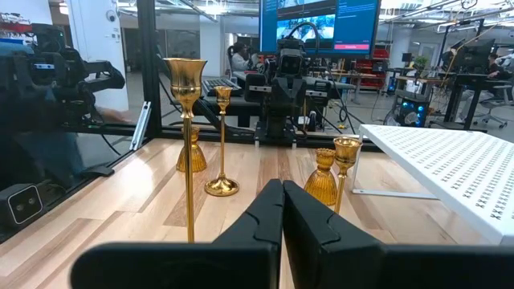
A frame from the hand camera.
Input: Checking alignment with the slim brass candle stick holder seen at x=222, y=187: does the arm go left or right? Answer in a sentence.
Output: The lateral correction needed for the slim brass candle stick holder seen at x=222, y=187 is to the left.
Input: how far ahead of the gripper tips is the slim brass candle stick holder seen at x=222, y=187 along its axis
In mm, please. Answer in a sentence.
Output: Moving straight along its axis, the tool tip reaches the level of the slim brass candle stick holder seen at x=222, y=187 after 334 mm.
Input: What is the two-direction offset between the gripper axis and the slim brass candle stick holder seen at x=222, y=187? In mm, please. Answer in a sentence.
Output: It's 78 mm left and 190 mm down in the gripper's frame.
